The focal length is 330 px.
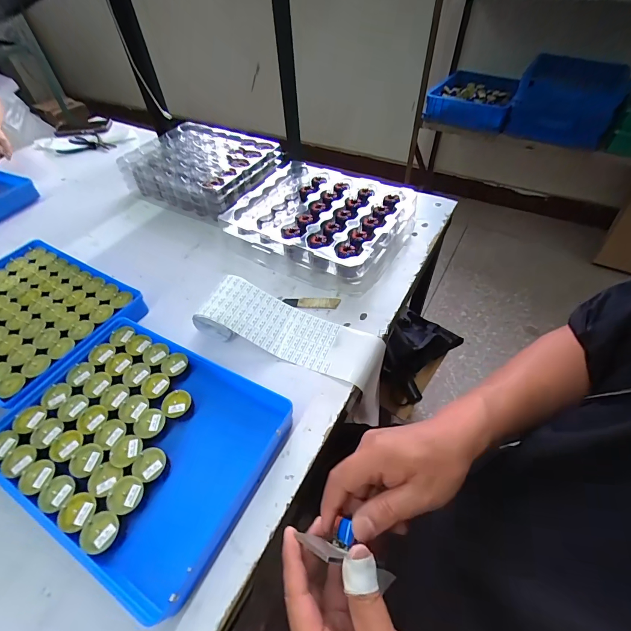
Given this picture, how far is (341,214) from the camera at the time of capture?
24.30 inches

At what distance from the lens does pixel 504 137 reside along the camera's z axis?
1345 mm

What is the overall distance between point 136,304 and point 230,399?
232 millimetres

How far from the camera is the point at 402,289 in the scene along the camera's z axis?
564 mm

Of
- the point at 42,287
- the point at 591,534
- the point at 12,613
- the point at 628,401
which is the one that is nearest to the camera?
the point at 591,534

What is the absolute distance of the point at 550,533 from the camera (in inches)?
9.09

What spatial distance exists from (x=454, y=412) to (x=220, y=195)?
601 mm

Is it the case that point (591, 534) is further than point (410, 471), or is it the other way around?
point (410, 471)

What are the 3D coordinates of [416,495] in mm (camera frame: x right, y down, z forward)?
(81, 144, 268)

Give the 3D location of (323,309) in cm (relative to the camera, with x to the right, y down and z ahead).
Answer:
(1.3, -1.0, 54.6)

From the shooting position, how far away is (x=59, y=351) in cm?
48.7

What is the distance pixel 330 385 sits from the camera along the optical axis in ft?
1.495

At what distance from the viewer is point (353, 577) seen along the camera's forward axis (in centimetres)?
23.9

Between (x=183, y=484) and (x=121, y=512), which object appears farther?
(x=183, y=484)

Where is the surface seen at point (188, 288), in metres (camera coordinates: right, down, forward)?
(-0.232, -0.050, 0.613)

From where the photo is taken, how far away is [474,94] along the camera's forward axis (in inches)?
56.14

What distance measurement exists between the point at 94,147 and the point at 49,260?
22.62 inches

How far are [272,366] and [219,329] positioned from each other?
0.327ft

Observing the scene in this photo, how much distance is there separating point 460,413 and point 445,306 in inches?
50.30

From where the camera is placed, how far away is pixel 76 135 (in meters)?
1.026

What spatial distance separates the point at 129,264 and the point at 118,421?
351 mm

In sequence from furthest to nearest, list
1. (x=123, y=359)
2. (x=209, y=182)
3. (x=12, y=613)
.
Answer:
(x=209, y=182)
(x=123, y=359)
(x=12, y=613)
